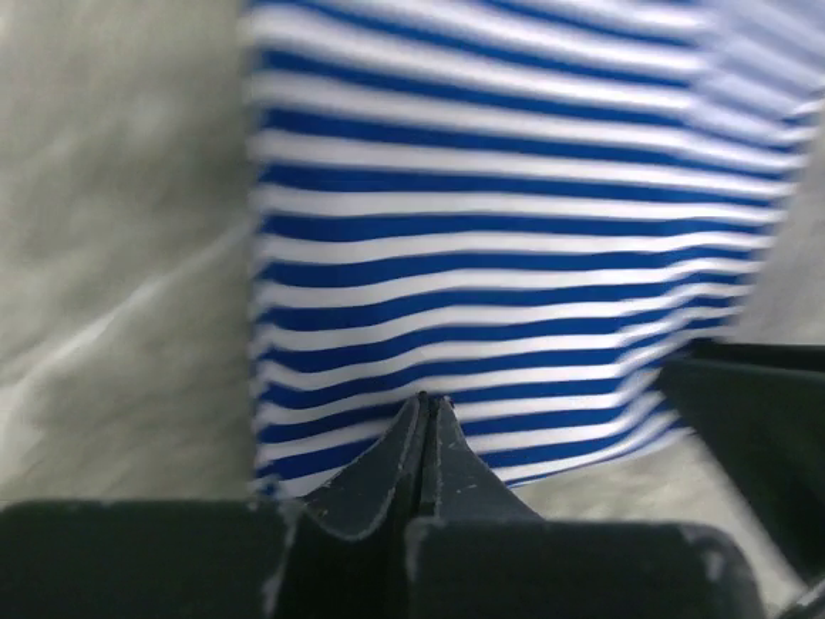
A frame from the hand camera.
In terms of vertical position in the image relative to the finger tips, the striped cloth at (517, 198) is further up.
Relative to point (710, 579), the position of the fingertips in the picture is higher.
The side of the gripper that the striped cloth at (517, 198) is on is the right.
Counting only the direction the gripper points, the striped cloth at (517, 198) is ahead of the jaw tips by 1.9 inches.
